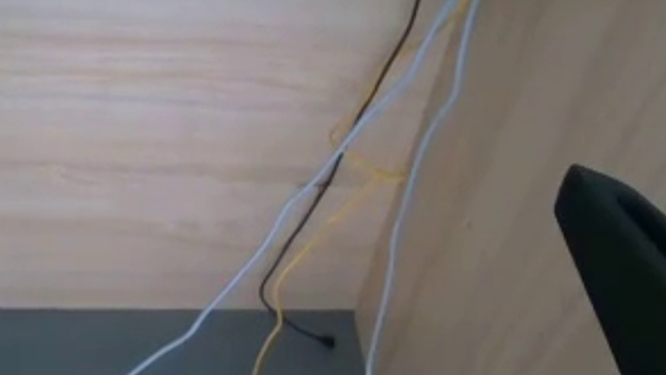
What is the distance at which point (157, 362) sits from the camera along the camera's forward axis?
3.557 ft

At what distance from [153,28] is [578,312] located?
50.9 centimetres

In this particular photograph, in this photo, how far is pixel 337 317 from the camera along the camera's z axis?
1.200 meters

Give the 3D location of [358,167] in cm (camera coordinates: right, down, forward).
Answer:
(3.0, -2.1, 101.6)

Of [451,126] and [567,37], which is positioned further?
[451,126]

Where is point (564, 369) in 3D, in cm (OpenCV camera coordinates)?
(19.1, 15.5, 68.0)

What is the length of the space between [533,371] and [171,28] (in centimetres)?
50.3

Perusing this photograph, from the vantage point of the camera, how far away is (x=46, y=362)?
1048mm

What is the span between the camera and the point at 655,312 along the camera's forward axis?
0.363 feet

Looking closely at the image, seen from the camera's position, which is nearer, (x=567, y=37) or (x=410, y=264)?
(x=567, y=37)

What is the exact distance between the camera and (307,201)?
1043 millimetres

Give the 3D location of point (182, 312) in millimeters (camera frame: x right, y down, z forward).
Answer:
(-226, 194, 1147)

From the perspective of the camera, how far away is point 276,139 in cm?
96.9

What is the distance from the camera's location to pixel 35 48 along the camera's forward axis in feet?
2.710

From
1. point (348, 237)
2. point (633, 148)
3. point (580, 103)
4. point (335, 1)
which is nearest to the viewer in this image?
point (633, 148)

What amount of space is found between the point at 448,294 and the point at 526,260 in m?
0.168

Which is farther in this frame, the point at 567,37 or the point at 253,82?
the point at 253,82

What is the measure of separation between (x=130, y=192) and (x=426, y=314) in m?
0.402

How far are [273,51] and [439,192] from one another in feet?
0.823

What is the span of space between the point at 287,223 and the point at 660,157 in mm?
567

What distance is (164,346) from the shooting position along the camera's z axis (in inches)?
43.35

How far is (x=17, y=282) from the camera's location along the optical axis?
1.062 metres

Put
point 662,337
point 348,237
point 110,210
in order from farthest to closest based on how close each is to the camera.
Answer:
1. point 348,237
2. point 110,210
3. point 662,337
